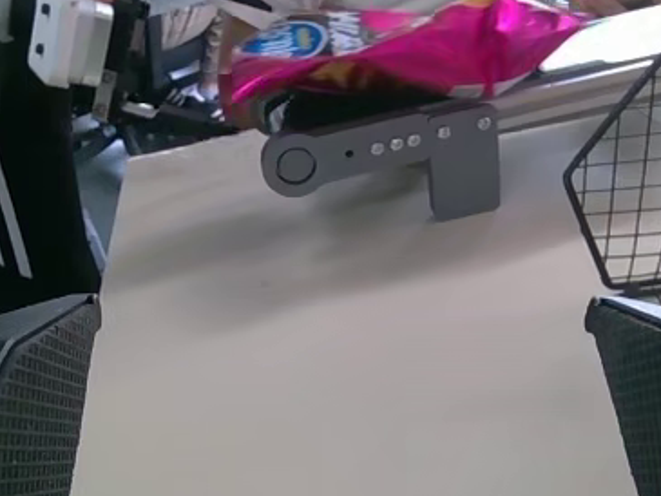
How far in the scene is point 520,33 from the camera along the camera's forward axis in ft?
1.281

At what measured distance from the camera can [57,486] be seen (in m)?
0.078

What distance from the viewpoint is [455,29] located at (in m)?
0.387

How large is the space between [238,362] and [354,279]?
83mm

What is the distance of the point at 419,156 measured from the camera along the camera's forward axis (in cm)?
42.3

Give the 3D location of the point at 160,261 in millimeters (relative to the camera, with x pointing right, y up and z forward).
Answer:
(-108, -9, 448)

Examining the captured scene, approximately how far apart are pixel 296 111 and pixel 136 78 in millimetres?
92

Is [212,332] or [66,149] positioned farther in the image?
[66,149]

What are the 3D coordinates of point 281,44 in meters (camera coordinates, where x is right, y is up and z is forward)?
(-0.029, 0.119, 0.421)

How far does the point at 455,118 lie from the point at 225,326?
17.6cm

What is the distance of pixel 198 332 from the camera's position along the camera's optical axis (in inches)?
14.69

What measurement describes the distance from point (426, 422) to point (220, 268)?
182 mm

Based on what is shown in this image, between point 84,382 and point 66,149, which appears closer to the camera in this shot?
point 84,382

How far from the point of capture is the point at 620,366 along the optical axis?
0.096 meters

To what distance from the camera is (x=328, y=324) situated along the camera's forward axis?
1.176 ft

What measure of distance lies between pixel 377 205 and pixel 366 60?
0.097m

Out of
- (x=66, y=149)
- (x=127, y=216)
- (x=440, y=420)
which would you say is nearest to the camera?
(x=440, y=420)

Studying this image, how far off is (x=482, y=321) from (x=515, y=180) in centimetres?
14.1

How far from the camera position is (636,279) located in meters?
0.343

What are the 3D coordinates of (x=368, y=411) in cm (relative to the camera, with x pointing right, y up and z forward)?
(1.6, -6.9, 30.0)

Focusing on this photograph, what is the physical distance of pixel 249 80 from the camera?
412mm

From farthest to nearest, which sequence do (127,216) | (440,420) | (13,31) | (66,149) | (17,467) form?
(66,149) > (127,216) > (13,31) > (440,420) > (17,467)

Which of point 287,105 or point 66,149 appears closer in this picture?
point 287,105
